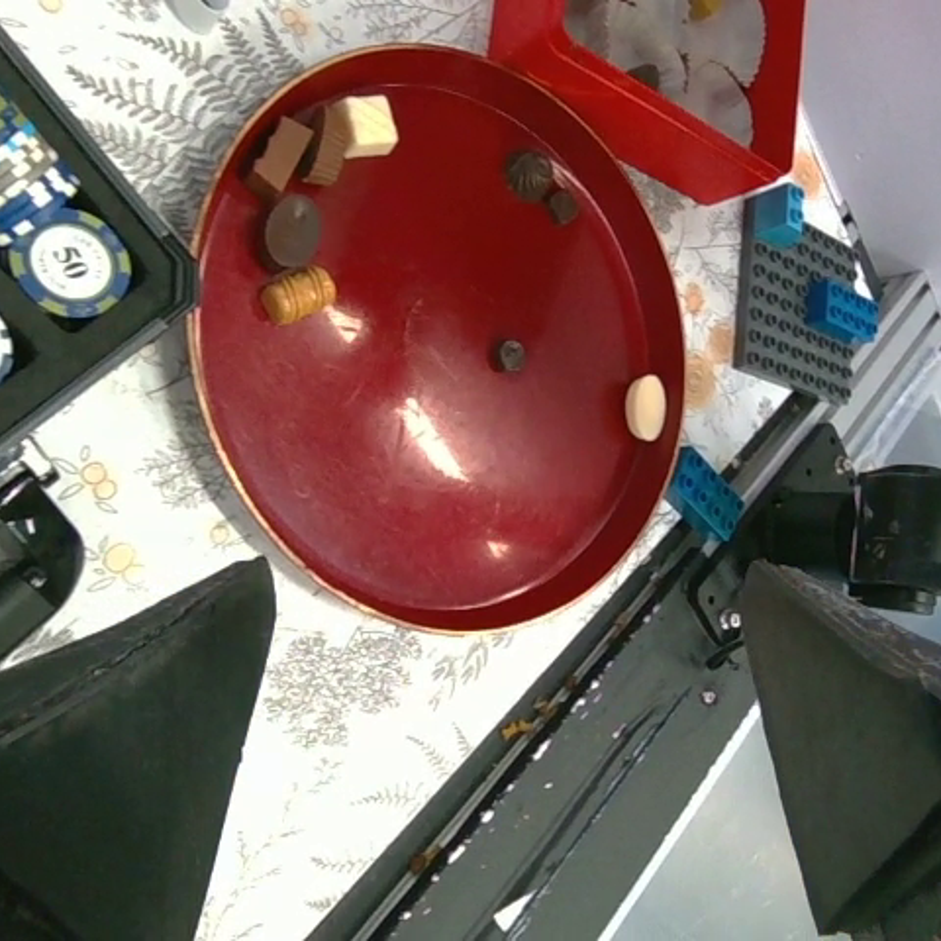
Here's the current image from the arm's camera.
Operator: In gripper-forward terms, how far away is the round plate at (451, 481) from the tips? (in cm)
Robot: 20.8 centimetres
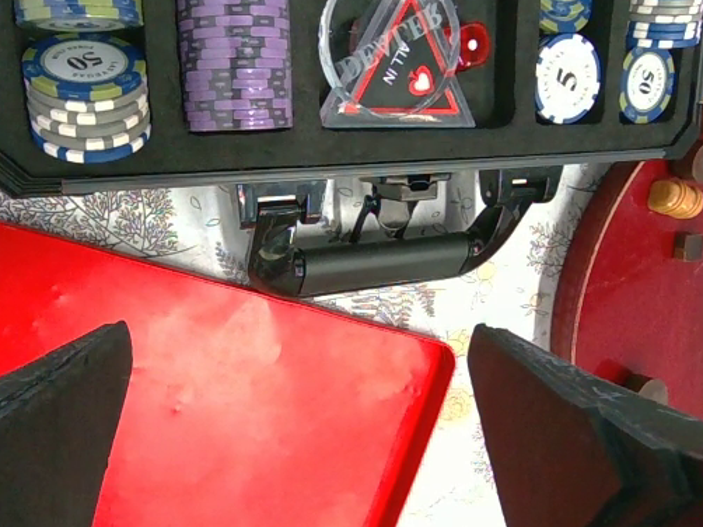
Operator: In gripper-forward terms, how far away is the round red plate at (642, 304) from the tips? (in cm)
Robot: 14.8 centimetres
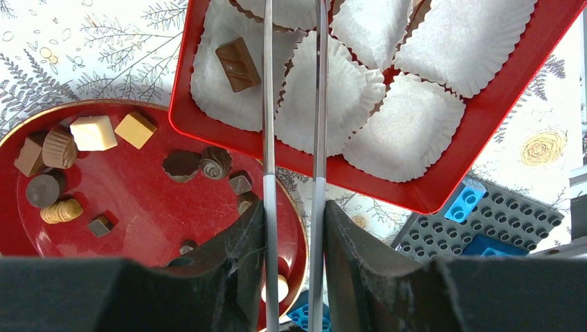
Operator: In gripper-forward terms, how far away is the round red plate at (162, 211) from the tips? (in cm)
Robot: 7.4 centimetres
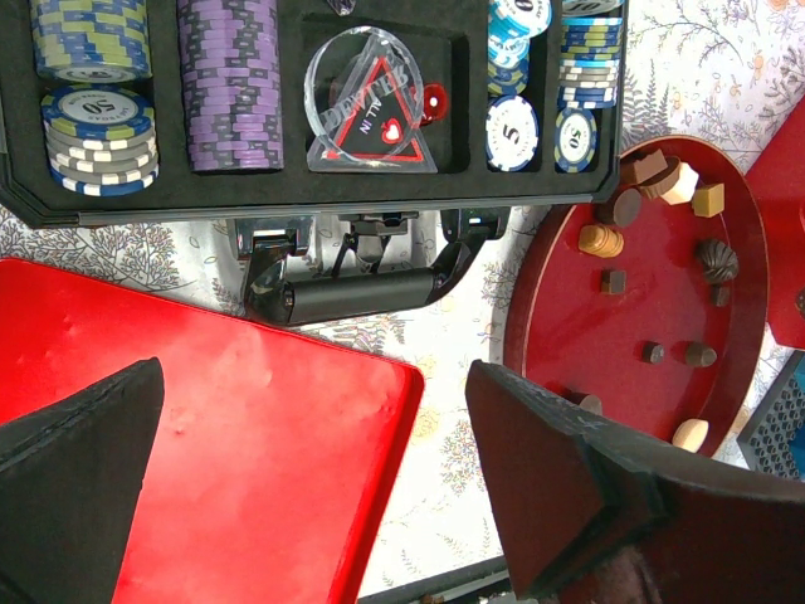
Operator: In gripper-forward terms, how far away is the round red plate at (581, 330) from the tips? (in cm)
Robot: 16.9 centimetres
